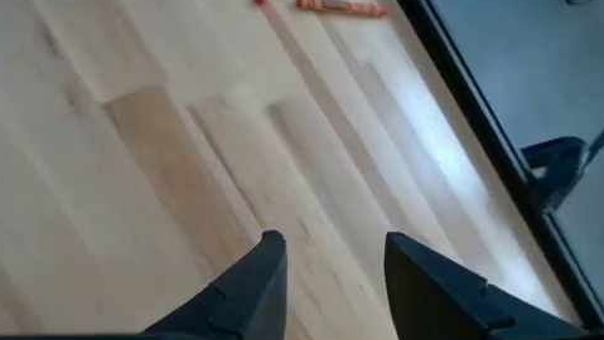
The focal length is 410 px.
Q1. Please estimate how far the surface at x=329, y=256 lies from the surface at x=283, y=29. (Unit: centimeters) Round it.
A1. Around 17cm.

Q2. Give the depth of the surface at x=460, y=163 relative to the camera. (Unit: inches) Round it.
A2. Around 14in.

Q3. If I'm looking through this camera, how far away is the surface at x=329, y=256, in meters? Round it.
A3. Around 0.28m.

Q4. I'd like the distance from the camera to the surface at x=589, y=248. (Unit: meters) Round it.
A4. Around 2.02m.

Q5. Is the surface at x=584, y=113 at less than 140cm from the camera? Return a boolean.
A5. False

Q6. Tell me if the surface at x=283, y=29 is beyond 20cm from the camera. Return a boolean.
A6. True

